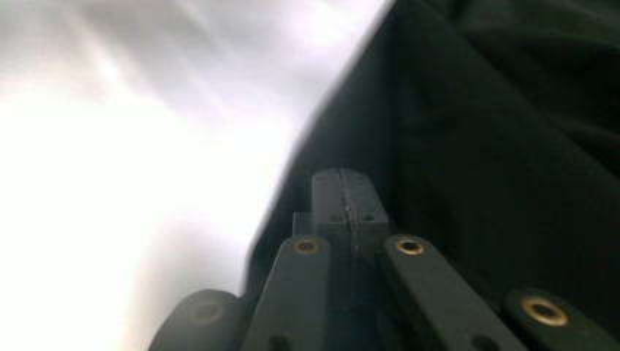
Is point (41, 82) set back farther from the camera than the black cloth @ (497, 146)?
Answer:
yes
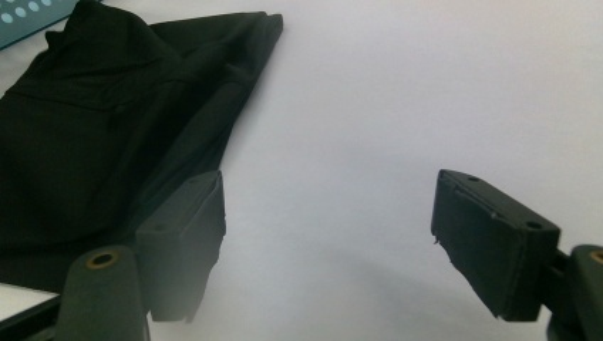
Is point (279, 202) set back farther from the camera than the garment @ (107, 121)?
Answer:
no
